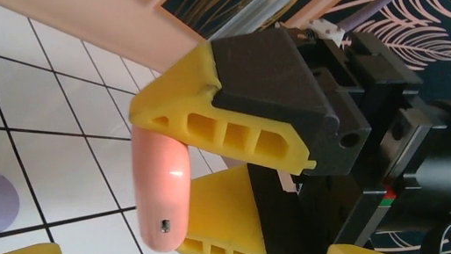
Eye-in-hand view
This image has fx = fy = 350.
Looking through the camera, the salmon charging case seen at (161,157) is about 12 cm away.
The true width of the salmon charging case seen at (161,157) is 2 cm.
